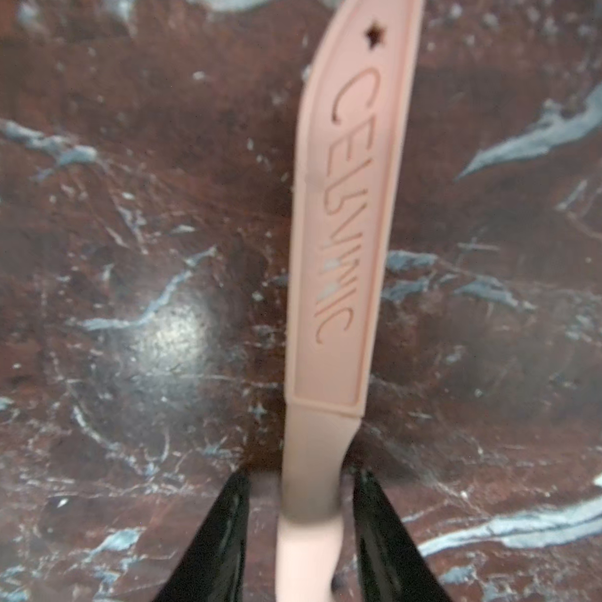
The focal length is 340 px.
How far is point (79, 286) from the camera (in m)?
0.076
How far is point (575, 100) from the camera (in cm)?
6.4
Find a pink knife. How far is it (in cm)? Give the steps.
Location: (341, 234)
Edges: (288, 291), (379, 305)
Apparent size = √((379 − 288)² + (305 − 291)²) = 92 px
Physical size ≈ 2.0 cm
Distance from the camera = focal length × physical size ÷ apparent size = 340 × 2.0 ÷ 92 = 7.4 cm
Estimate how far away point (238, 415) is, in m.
0.090
